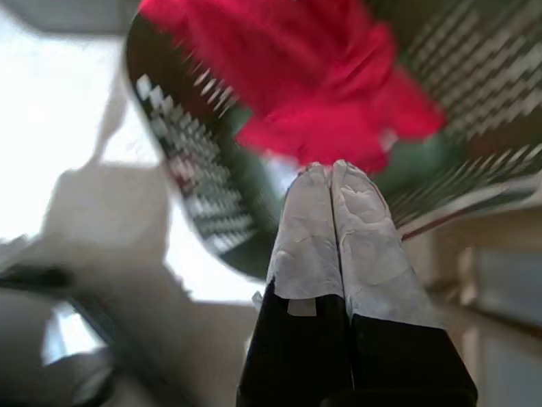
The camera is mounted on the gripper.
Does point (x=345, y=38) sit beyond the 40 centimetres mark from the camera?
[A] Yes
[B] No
A
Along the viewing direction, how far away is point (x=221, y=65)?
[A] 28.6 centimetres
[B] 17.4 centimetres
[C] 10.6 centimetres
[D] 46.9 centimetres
D
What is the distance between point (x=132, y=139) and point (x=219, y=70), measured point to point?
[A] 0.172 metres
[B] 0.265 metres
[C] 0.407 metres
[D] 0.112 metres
B
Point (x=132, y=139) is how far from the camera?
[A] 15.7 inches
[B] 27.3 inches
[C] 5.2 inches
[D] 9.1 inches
B
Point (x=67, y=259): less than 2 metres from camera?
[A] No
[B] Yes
B
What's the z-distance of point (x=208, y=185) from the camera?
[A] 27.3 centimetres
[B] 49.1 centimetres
B
